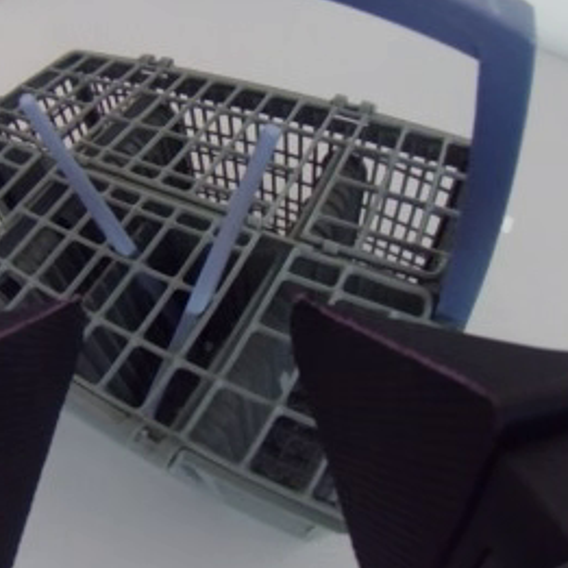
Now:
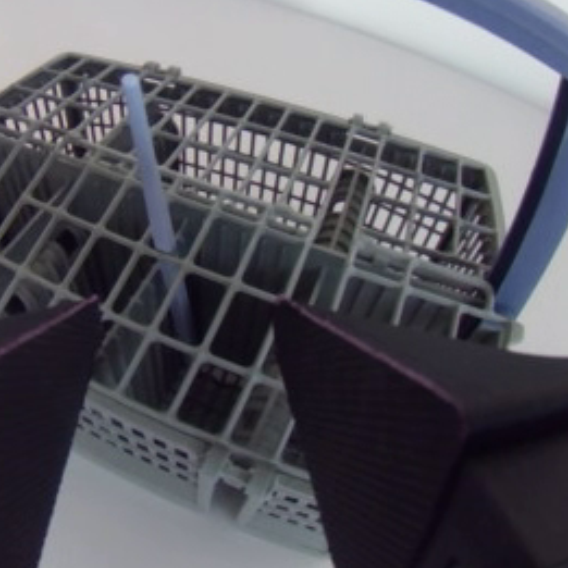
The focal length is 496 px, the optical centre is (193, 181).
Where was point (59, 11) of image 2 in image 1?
[71, 11]
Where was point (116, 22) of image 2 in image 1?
[124, 15]
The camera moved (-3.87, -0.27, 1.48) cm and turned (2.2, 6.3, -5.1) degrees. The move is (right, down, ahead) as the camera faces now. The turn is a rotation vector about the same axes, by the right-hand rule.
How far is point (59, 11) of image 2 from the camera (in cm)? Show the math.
In image 1: (71, 11)
Lens distortion: too large to triangulate
Depth ≈ 58.7 cm
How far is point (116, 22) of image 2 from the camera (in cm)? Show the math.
In image 1: (124, 15)
Lens distortion: too large to triangulate
Depth ≈ 55.3 cm
